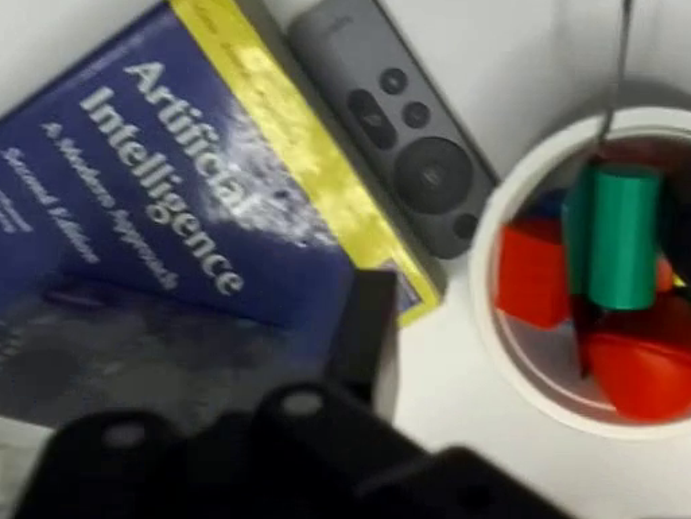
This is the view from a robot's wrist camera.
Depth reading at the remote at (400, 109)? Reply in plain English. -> The depth is 47.4 centimetres.
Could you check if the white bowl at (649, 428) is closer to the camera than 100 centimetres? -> yes
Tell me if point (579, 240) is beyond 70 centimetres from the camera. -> no
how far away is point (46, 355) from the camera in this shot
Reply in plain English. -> 40.3 centimetres from the camera.
